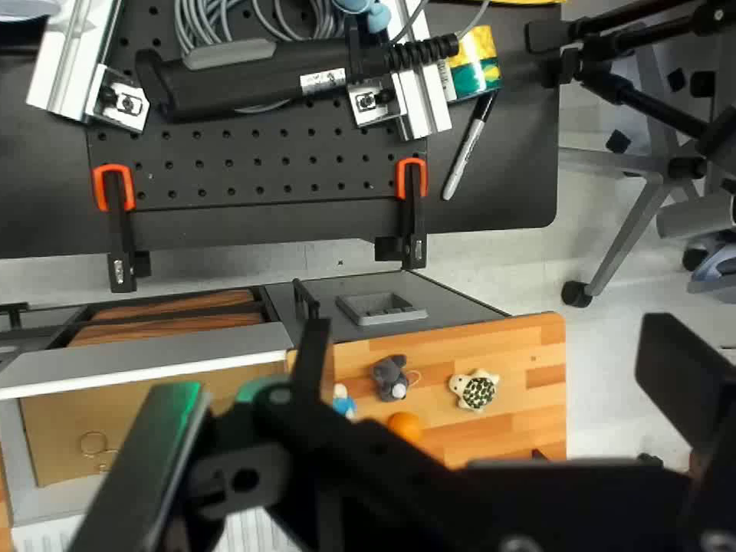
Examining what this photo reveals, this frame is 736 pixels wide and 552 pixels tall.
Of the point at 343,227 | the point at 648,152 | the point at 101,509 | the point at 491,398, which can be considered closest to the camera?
the point at 101,509

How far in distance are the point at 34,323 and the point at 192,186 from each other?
67.3 centimetres

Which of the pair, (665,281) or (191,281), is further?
(665,281)

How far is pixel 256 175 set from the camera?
0.571 metres

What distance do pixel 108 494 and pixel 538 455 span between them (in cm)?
82.1

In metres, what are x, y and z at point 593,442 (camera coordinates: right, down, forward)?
(0.691, 0.513, 1.696)

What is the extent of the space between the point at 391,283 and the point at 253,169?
64.6 cm

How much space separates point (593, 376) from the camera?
1.650 m

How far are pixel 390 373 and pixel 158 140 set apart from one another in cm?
38.8

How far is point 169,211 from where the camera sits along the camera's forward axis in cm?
56.3

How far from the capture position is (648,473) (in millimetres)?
92

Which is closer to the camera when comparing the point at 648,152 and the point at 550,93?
the point at 550,93

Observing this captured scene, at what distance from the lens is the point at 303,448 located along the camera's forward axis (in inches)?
3.81

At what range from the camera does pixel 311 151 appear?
580 mm

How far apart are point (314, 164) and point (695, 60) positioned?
1214mm

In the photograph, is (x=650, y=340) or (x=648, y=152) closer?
(x=650, y=340)

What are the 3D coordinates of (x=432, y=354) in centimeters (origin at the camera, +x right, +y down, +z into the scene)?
(8.7, 10.5, 74.9)

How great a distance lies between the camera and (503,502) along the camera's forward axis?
80mm

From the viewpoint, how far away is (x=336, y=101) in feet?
1.897

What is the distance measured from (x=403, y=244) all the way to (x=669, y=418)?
1.570 feet

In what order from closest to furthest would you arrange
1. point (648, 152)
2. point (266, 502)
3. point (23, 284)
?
1. point (266, 502)
2. point (23, 284)
3. point (648, 152)

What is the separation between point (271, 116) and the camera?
22.23 inches

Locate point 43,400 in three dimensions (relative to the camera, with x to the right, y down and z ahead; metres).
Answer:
(-0.407, 0.157, 0.728)
